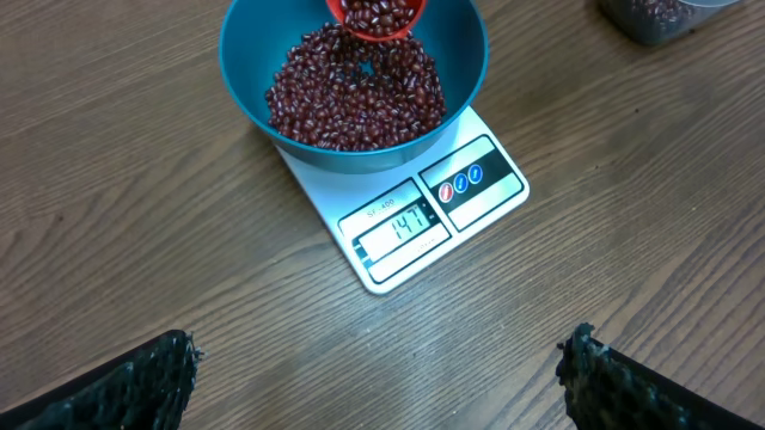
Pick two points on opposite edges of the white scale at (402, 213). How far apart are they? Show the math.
Physical size ≈ 15.2 cm
Opposite edges: (326, 226), (485, 124)
Size in the image = √((485 - 326)² + (226 - 124)²) = 189 px
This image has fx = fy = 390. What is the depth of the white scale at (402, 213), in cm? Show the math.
Distance = focal length × physical size / size in the image = 390 × 15.2 / 189 = 31.4 cm
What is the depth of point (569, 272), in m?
0.299
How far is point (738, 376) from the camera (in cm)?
27.7
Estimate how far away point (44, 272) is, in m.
0.287
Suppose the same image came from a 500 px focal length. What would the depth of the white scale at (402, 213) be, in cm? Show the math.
Distance = focal length × physical size / size in the image = 500 × 15.2 / 189 = 40.2 cm
